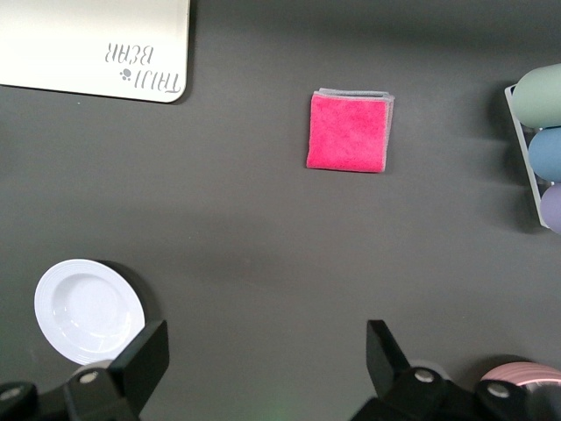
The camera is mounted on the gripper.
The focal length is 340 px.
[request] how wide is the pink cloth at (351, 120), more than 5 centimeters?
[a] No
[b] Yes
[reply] b
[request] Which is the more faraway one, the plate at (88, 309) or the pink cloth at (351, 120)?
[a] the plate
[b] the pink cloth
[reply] a
